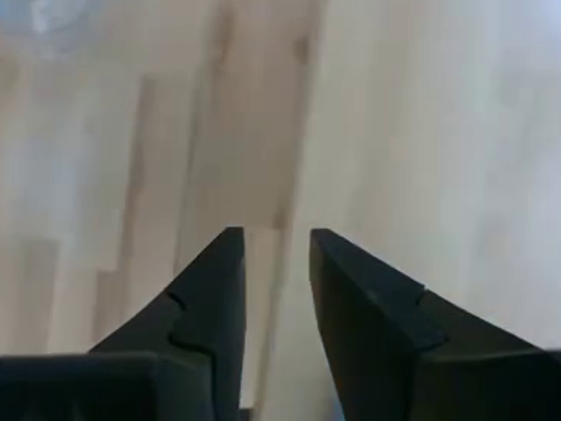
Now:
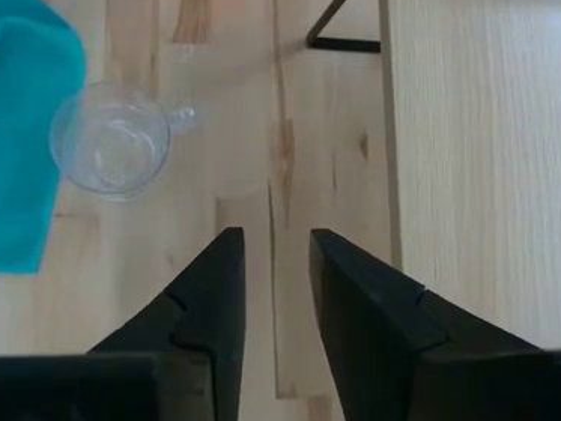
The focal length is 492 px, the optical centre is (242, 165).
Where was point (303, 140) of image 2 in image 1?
[242, 32]
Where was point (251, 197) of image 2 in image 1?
[180, 79]
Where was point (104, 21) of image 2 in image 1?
out of view
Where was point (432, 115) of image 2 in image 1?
[361, 5]
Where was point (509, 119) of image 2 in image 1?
[434, 26]
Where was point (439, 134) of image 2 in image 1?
[364, 26]
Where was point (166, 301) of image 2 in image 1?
on the gripper
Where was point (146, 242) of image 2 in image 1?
[65, 105]
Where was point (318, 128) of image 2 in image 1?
[259, 22]
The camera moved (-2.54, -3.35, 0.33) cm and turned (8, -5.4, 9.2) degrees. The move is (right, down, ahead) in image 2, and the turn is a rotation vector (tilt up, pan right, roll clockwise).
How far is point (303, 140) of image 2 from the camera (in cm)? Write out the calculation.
Match in image 1: (242, 32)
Lens distortion: small
With the camera's turn undone = (242, 32) rotated by (-8, 5.4, -9.2) degrees = (272, 101)
Disparity in y = 101 - 140 = -39 px
Pixels from centre = 101 - 165 = -64 px
Depth = (focal length · move down - pixels from centre · move ahead) / disparity = (492 · (-3.35) - (-64) · 0.33) / (-39) = (-1648.2 - (-21.12)) / (-39) = -1627.08 / (-39) = 41.7 cm
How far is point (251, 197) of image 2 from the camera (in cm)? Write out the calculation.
Match in image 1: (180, 79)
Lens distortion: small
With the camera's turn undone = (180, 79) rotated by (-8, 5.4, -9.2) degrees = (220, 156)
Disparity in y = 156 - 197 = -41 px
Pixels from centre = 156 - 165 = -9 px
Depth = (focal length · move down - pixels from centre · move ahead) / disparity = (492 · (-3.35) - (-9) · 0.33) / (-41) = (-1648.2 - (-2.97)) / (-41) = -1645.23 / (-41) = 40.1 cm
